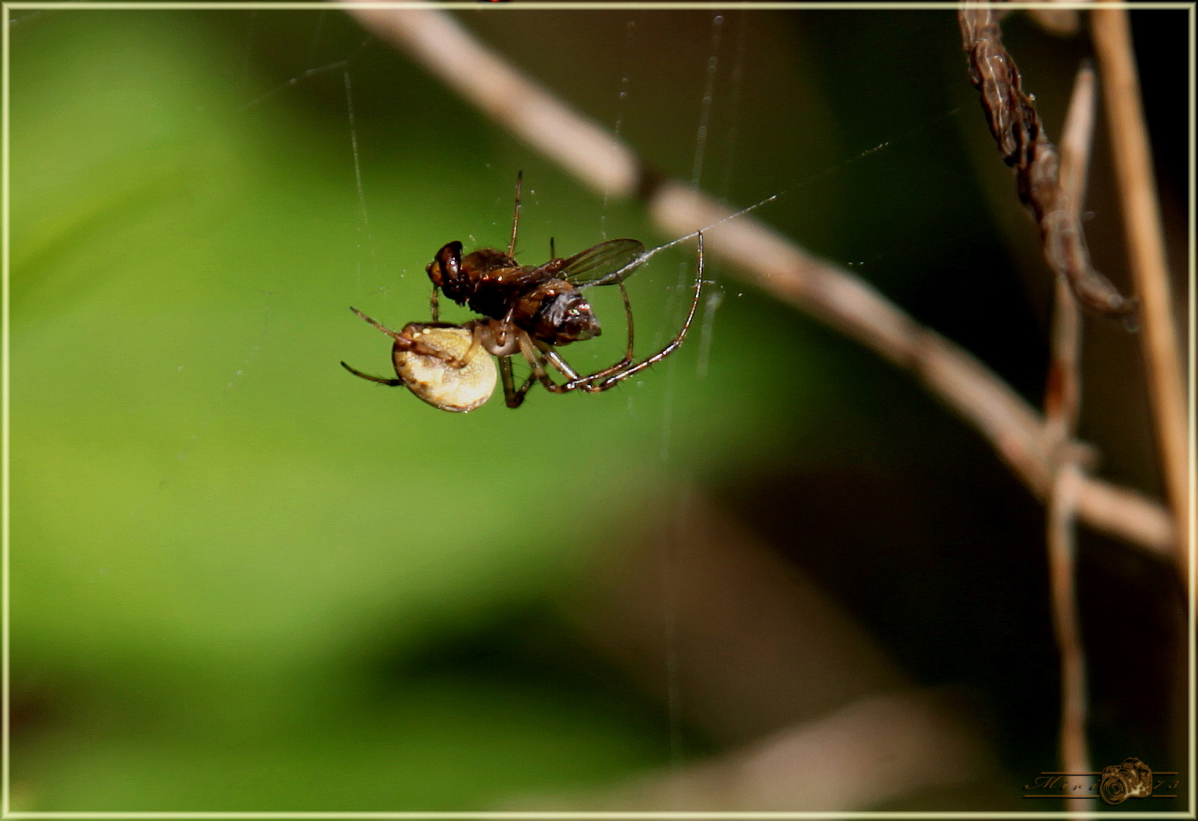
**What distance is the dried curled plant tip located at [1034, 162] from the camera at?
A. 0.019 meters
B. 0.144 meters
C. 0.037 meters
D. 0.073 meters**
C

